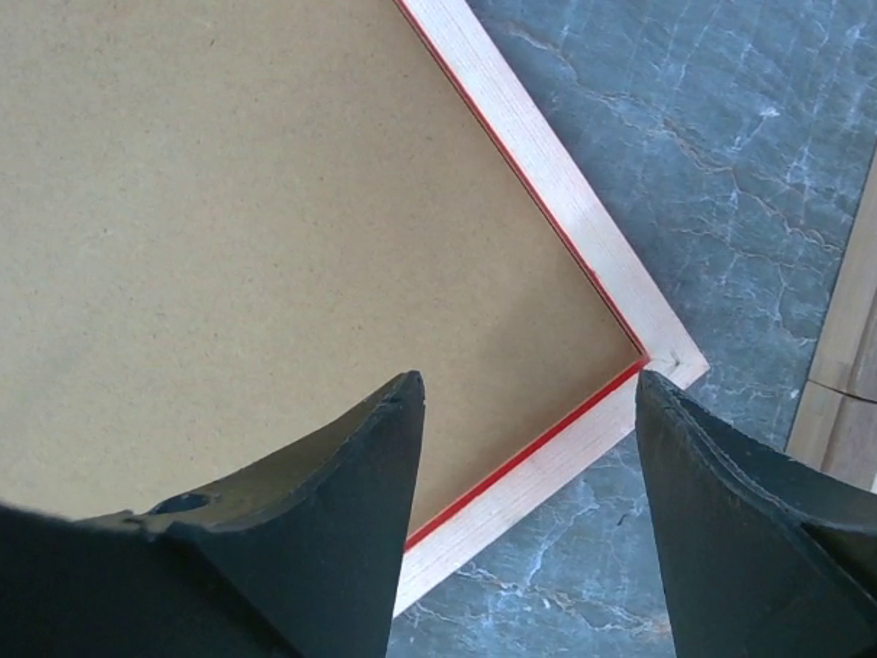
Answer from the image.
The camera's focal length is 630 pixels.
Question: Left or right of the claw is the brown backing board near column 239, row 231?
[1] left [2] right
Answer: 1

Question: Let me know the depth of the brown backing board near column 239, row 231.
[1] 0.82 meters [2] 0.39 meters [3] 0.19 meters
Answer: 3

